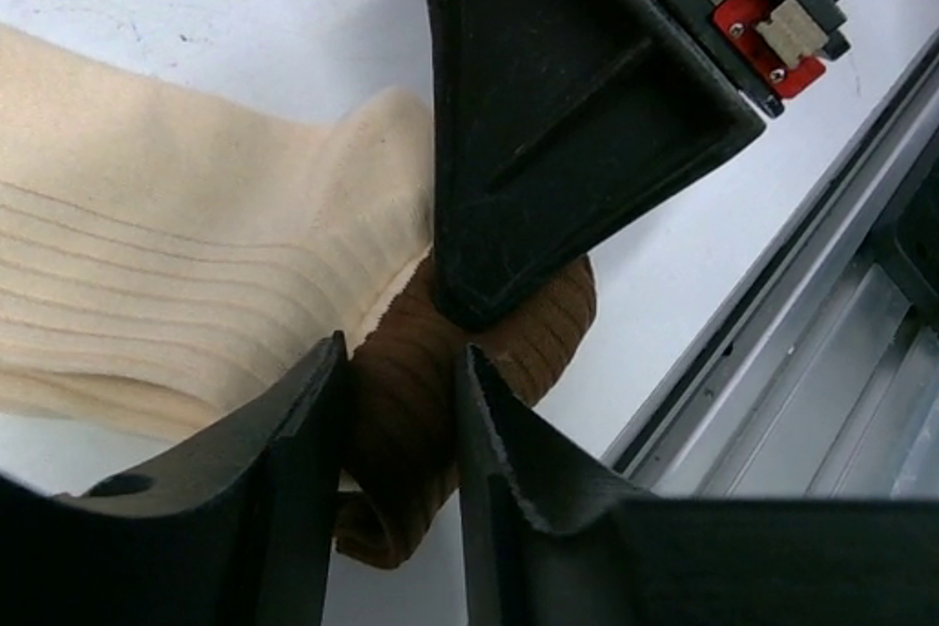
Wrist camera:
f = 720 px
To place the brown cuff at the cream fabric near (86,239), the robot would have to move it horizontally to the left in the image.
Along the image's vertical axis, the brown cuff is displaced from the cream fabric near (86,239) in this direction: down.
